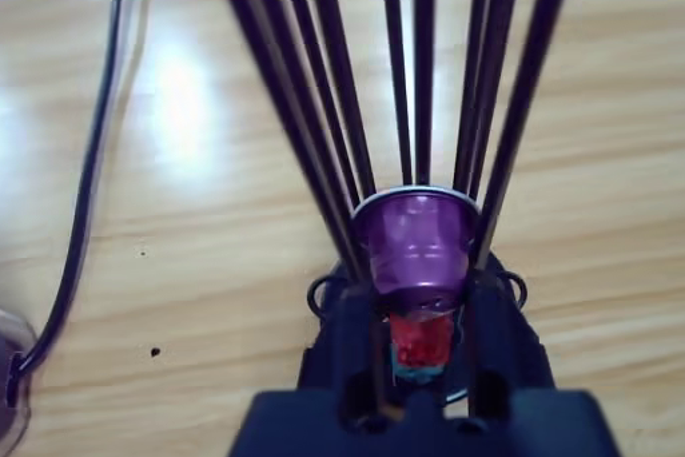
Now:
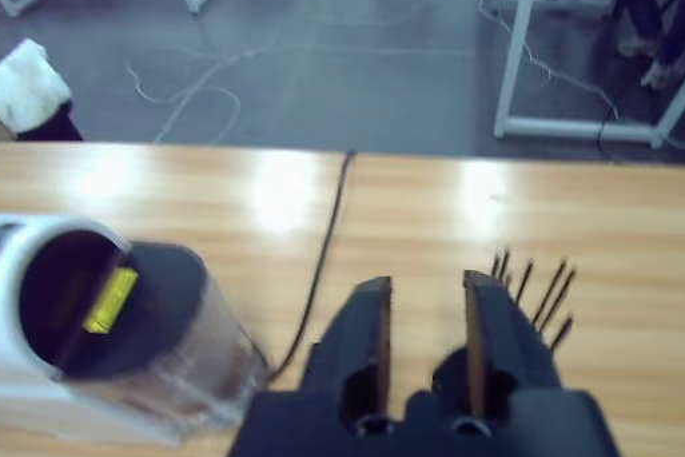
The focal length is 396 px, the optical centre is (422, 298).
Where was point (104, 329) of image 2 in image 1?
out of view
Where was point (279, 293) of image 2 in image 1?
[30, 211]
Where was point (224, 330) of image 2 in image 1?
out of view
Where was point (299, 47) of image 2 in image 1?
out of view
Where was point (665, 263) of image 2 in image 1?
[664, 46]
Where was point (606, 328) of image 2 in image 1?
[593, 159]
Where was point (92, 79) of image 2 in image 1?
out of view
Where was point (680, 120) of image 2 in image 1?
out of view
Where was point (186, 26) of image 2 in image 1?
out of view
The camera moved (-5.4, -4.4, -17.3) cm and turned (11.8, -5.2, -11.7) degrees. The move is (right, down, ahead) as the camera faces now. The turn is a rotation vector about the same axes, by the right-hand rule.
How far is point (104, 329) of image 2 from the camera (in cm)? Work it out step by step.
In image 1: out of view, so can't triangulate
Depth by eye ≈ 24.1 cm
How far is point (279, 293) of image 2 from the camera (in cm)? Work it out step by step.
In image 1: (30, 211)
Lens distortion: too large to triangulate
Depth by eye ≈ 45.3 cm
